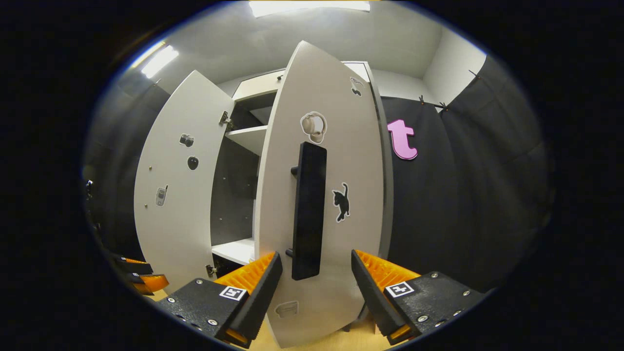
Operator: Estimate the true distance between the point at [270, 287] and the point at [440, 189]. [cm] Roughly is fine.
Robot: 87 centimetres
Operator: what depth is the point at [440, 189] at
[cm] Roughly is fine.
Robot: 61 centimetres
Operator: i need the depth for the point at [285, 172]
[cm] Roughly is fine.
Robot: 16 centimetres
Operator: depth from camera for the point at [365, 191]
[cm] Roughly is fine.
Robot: 24 centimetres
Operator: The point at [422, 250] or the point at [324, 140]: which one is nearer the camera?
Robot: the point at [324, 140]
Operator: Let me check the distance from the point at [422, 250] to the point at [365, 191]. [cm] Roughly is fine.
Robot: 69 centimetres
